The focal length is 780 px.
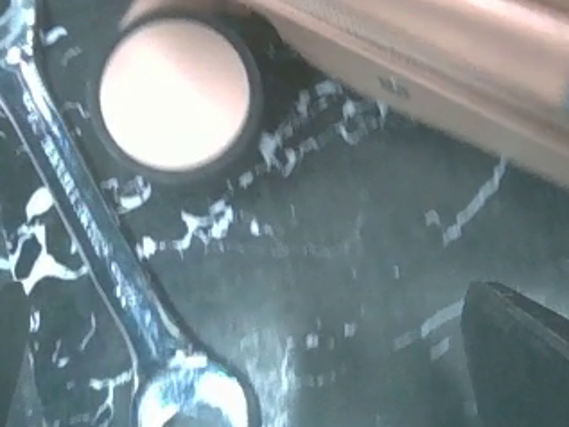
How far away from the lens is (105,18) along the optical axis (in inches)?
12.14

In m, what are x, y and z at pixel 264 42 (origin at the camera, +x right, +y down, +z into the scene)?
(-0.008, -0.064, 0.288)

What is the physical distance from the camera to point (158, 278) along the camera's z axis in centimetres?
28.2

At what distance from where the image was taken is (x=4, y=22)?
310 millimetres

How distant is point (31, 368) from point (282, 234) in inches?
4.21

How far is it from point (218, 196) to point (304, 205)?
0.105 feet

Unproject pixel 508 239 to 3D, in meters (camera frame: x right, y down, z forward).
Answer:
(0.073, 0.008, 0.259)

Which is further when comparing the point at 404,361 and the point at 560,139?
the point at 404,361

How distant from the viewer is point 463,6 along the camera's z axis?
0.429 ft

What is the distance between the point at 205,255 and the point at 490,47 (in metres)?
0.17

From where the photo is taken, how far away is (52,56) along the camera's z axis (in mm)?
310

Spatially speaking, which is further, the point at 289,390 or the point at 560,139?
the point at 289,390

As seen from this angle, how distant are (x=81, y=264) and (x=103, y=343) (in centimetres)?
3.1

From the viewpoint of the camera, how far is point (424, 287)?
26.2 cm

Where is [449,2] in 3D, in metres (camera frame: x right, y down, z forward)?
(0.028, -0.036, 0.131)

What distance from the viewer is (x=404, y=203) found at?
268 mm

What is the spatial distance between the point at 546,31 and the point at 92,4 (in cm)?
22.7

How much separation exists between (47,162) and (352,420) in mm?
150

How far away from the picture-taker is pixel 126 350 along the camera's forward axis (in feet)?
0.92

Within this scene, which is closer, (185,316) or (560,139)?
(560,139)

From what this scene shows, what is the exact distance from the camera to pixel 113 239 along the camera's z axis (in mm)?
287
